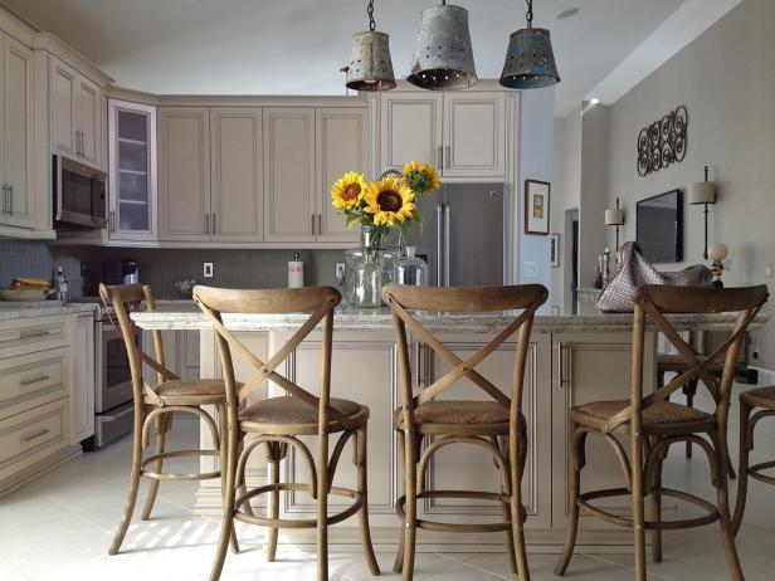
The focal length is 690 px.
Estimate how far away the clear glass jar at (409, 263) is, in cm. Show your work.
Edge pixels: (411, 246), (411, 285)
Real span ≈ 15.3 cm
Span in pixels = 285 - 246 = 39 px
Distance = focal length * real span / span in pixels = 690 * 15.3 / 39 = 270.7 cm
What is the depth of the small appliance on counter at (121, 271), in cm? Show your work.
Edge pixels: (102, 271), (139, 271)
Real span ≈ 29.0 cm
Span in pixels = 139 - 102 = 37 px
Distance = focal length * real span / span in pixels = 690 * 29.0 / 37 = 540.8 cm
